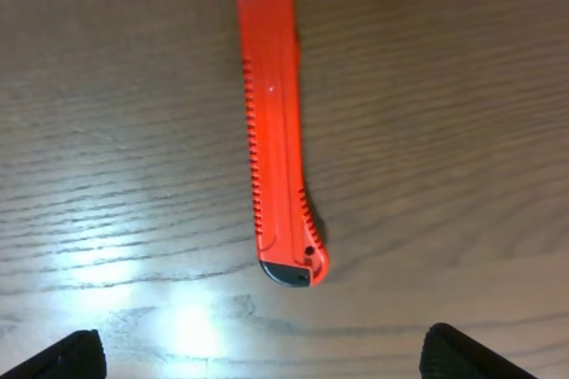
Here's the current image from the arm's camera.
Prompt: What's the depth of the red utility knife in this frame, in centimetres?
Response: 20.3 centimetres

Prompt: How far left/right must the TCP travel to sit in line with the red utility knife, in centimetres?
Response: 1.7 centimetres to the right

